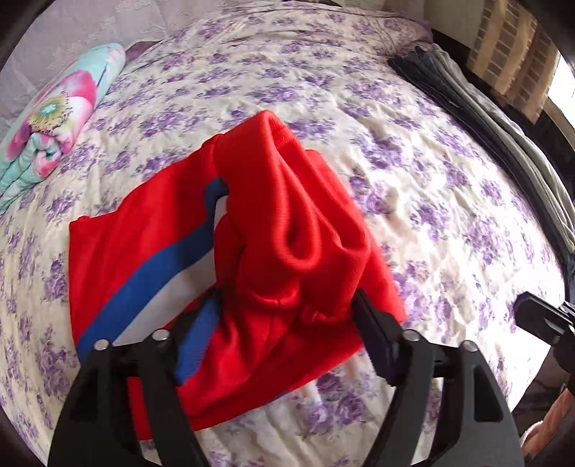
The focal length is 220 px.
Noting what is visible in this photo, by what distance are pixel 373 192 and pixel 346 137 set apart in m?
0.08

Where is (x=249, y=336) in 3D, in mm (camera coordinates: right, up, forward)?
(-18, -50, 100)

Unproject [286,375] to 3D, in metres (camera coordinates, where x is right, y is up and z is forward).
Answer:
(0.000, -0.077, 0.105)

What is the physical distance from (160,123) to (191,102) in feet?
0.19

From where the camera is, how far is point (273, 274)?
8.7 cm

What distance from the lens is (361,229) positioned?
0.10m

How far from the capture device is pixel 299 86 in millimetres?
277

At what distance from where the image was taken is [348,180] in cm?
18.9

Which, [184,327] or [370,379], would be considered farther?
[370,379]

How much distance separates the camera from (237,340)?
0.10 m

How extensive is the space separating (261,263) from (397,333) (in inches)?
2.36

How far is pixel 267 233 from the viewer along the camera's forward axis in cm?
8.5

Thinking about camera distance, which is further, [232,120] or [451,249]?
[232,120]

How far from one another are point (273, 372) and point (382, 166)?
20.4cm

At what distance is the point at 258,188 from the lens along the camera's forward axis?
9.3cm

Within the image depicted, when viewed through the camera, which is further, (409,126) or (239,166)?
(409,126)

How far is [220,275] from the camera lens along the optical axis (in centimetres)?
10.6

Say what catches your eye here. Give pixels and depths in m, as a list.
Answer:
- bed [413,172]: 0.204 m
